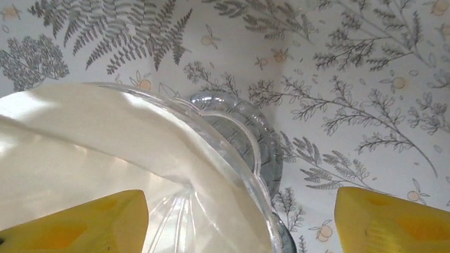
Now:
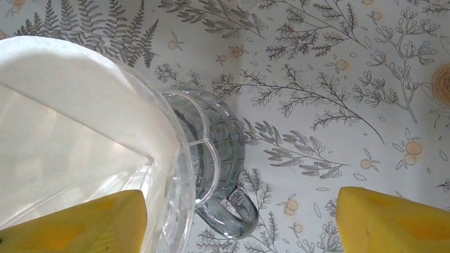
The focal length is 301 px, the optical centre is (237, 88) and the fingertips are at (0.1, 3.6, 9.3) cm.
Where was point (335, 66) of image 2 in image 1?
[391, 83]
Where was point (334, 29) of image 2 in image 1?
[395, 41]
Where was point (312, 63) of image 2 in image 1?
[365, 77]
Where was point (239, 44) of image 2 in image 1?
[283, 48]
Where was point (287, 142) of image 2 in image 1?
[327, 163]
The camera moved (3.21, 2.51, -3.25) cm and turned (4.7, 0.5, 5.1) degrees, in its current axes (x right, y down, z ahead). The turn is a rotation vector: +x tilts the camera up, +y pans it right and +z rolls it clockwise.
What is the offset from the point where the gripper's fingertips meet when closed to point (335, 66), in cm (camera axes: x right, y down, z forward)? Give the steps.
Same point in image 1: (391, 83)
Lens distortion: small
Corrected for the turn = (391, 83) rotated by (-4.7, -0.5, -5.1) degrees = (388, 94)
Disparity in x = 388 − 335 = 53 px
Pixels from centre = 388 − 237 = 151 px
Depth = (focal length × move right − pixels from centre × move ahead) ÷ disparity = (301 × 3.21 − 151 × (-3.25)) ÷ 53 = (966.21 − (-490.75)) ÷ 53 = 1456.96 ÷ 53 = 27.5 cm
Right of the camera = (x − centre x) × depth ÷ focal length = (335 − 237) × 27.5 ÷ 301 = 9.0 cm
Down from the camera = (y − centre y) × depth ÷ focal length = (66 − 88) × 27.5 ÷ 301 = -2.0 cm
From the fingertips = (right, down, depth) − fingertips = (9.0, -2.0, 27.5) − (0.1, 3.6, 9.3) = (8.9, -5.6, 18.2) cm
Between the fingers? no
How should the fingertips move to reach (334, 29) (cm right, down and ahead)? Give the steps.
Same point in image 1: (395, 41)
Lens distortion: small
Corrected for the turn = (395, 41) rotated by (-4.7, -0.5, -5.1) degrees = (386, 53)
Disparity in x = 386 − 334 = 52 px
Pixels from centre = 386 − 237 = 149 px
Depth = (focal length × move right − pixels from centre × move ahead) ÷ disparity = (301 × 3.21 − 149 × (-3.25)) ÷ 52 = (966.21 − (-484.25)) ÷ 52 = 1450.46 ÷ 52 = 27.9 cm
Right of the camera = (x − centre x) × depth ÷ focal length = (334 − 237) × 27.9 ÷ 301 = 9.0 cm
Down from the camera = (y − centre y) × depth ÷ focal length = (29 − 88) × 27.9 ÷ 301 = -5.5 cm
From the fingertips = (right, down, depth) − fingertips = (9.0, -5.5, 27.9) − (0.1, 3.6, 9.3) = (8.9, -9.1, 18.6) cm
Between the fingers? no
